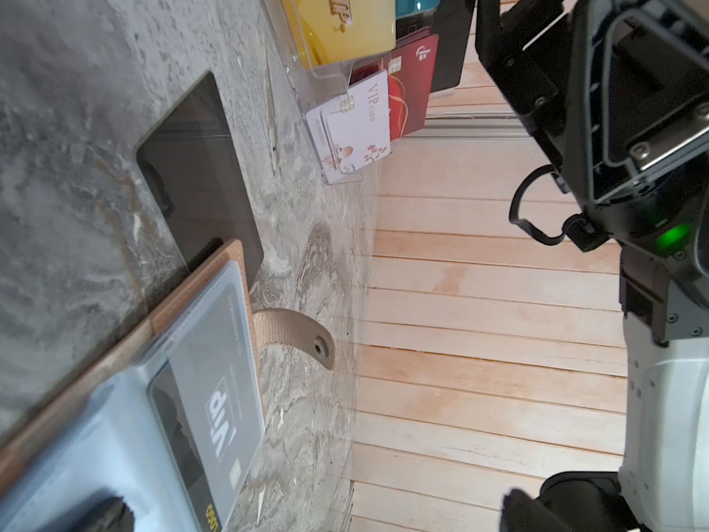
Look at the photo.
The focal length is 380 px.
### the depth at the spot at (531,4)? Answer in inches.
The spot at (531,4) sits about 9.4 inches away.

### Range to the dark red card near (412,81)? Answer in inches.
Roughly 10.1 inches.

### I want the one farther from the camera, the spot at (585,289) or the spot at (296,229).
The spot at (585,289) is further.

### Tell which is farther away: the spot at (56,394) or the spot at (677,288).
The more distant is the spot at (677,288).

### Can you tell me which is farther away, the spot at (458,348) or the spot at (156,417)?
The spot at (458,348) is the farther one.

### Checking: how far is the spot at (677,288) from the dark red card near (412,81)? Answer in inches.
About 8.3 inches, straight-line.

